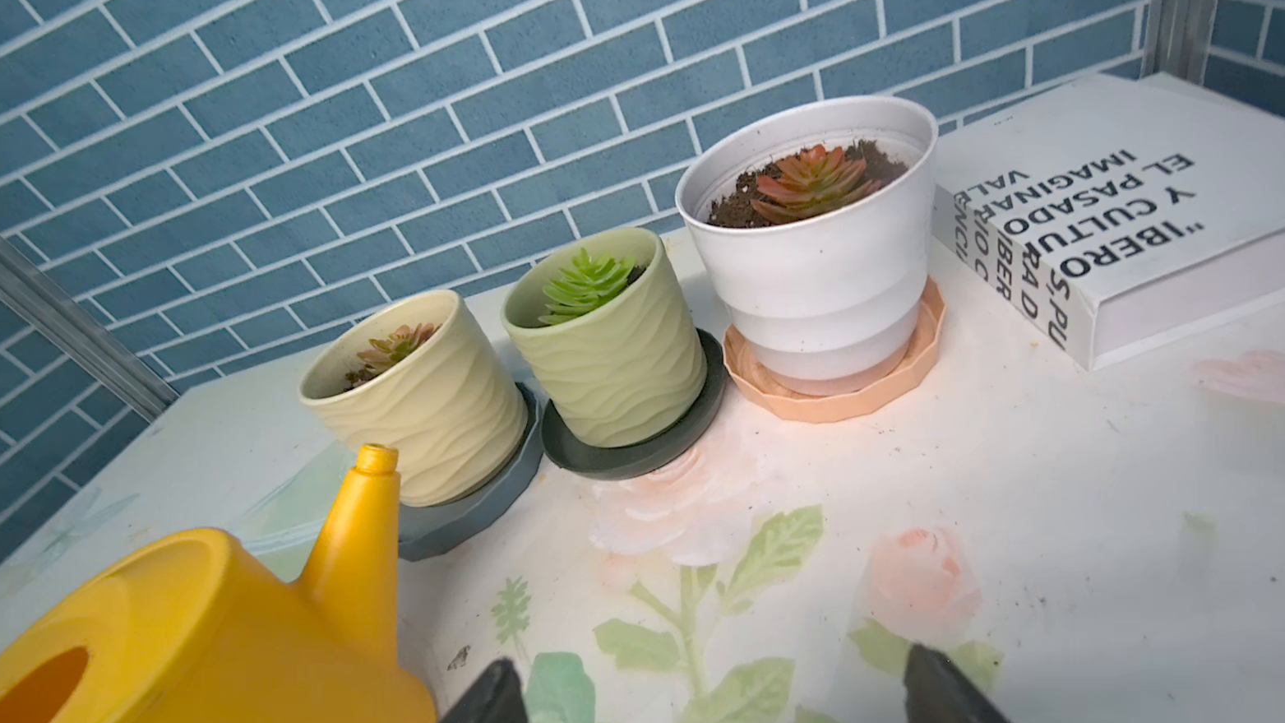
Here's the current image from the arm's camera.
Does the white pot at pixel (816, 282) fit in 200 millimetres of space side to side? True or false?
True

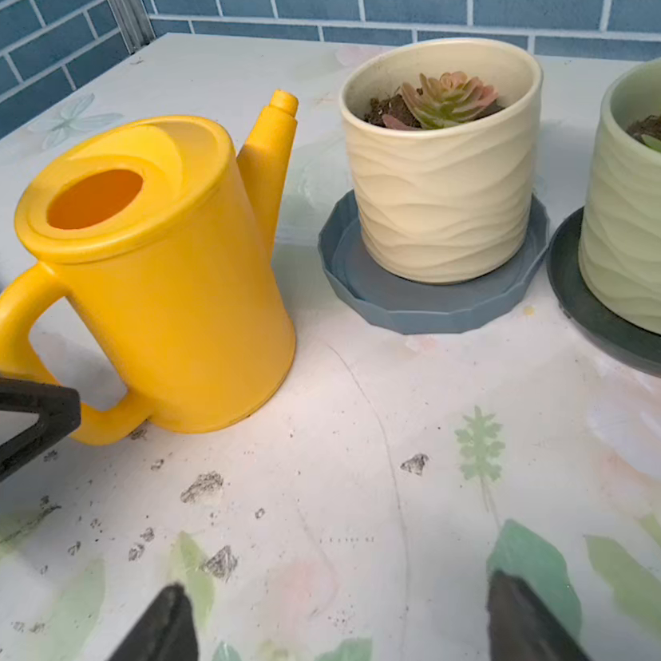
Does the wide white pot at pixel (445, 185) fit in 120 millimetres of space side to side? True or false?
True

